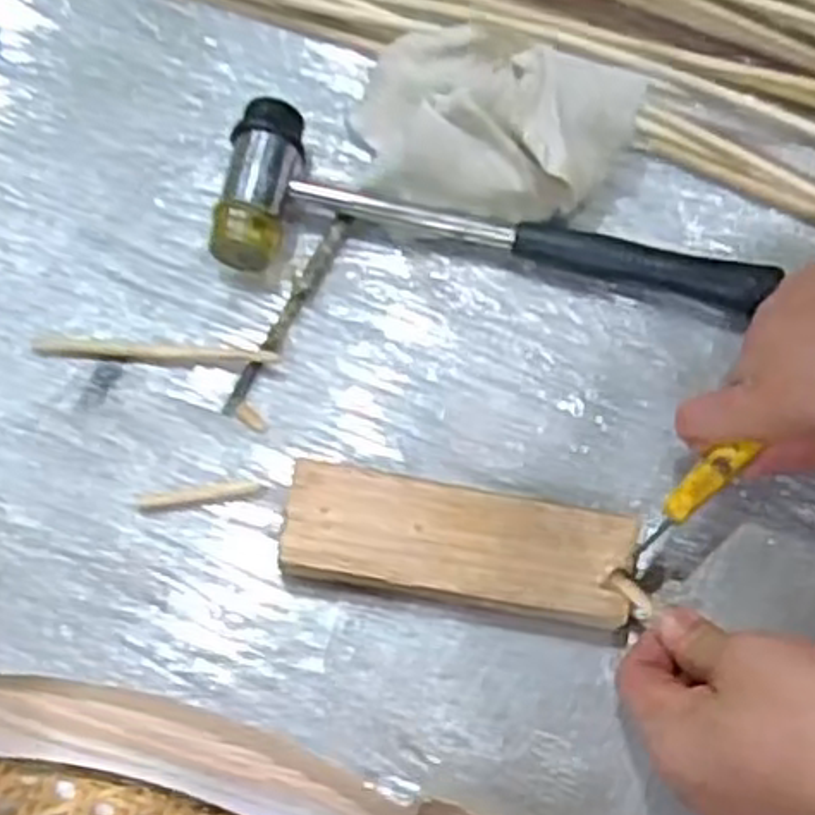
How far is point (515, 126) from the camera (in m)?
0.54
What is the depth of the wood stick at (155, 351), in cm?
54.6
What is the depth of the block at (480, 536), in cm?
51.3
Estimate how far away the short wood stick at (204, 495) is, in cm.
52.6
